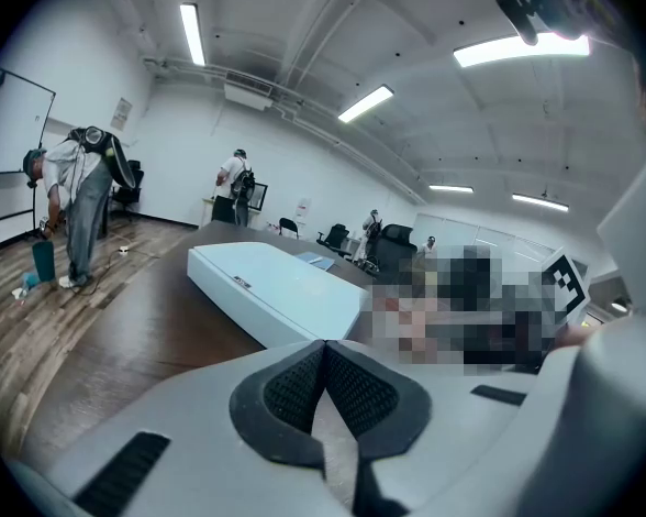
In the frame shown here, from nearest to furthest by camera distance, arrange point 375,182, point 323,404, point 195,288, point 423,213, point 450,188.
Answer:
point 323,404 < point 195,288 < point 450,188 < point 375,182 < point 423,213

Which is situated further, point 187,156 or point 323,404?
point 187,156

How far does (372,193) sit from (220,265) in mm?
5012

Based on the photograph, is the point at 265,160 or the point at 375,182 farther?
the point at 375,182

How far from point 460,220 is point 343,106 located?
176.20 inches

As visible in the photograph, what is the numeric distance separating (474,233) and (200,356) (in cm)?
574.6

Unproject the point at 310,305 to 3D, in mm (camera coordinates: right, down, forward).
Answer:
(-19, 69, 237)

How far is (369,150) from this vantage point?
154.05 inches

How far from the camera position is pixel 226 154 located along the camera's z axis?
287.2 centimetres

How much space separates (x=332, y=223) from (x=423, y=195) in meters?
3.681

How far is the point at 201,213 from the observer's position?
9.908 feet

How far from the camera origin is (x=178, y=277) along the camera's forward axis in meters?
0.269

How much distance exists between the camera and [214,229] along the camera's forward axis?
2.328ft

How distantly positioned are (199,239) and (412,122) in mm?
4431

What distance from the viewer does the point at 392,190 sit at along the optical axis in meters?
4.849

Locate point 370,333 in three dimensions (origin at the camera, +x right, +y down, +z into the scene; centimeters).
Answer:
(10.2, 16.1, 32.8)

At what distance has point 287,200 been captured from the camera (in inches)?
145.20

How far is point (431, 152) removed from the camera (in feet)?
11.531

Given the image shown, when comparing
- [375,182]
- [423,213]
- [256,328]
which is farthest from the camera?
[423,213]

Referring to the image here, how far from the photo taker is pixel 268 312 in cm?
19.5

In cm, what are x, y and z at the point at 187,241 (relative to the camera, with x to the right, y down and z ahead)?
(-44.2, -5.6, 45.3)

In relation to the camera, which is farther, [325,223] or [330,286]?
[325,223]

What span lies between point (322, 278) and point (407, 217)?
239.04 inches
